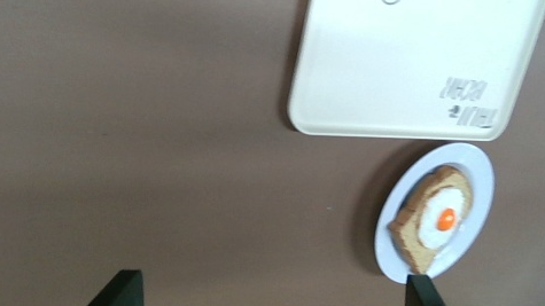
### What's the depth of the cream bear tray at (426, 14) in this frame?
0.530 metres

### To aim at the cream bear tray, where should the TCP go, across and up or down?
Right by 0.157 metres, then up by 0.166 metres

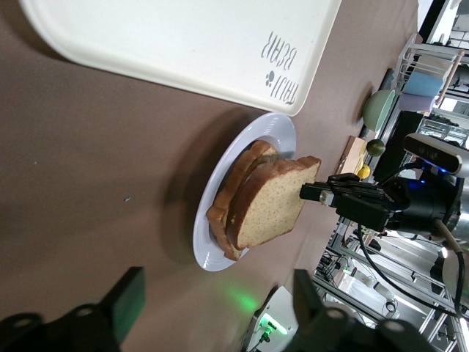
### What's the depth of the plate at (274, 127) in this frame?
0.351 metres

### To aim at the plate at (274, 127), where should the TCP go, across and up or down?
Right by 0.056 metres, then up by 0.109 metres

